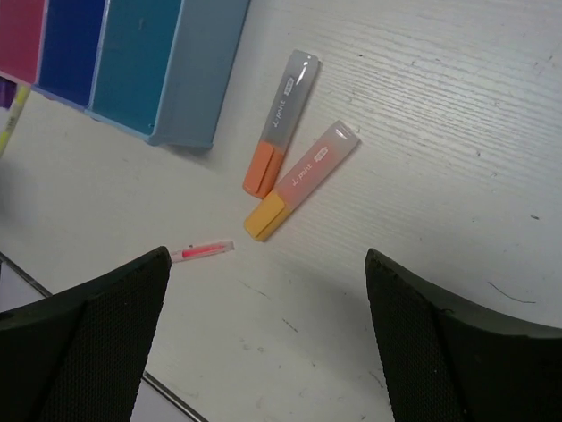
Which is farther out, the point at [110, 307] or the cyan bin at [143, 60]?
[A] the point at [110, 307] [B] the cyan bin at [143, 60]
B
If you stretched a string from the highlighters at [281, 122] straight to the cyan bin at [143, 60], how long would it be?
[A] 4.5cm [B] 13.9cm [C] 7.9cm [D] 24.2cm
B
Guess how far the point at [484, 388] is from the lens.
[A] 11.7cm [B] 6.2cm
B
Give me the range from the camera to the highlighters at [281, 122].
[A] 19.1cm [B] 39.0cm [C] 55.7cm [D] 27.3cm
D
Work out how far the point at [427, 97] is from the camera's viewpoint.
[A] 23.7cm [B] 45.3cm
A
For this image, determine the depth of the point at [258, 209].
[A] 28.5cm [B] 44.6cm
A
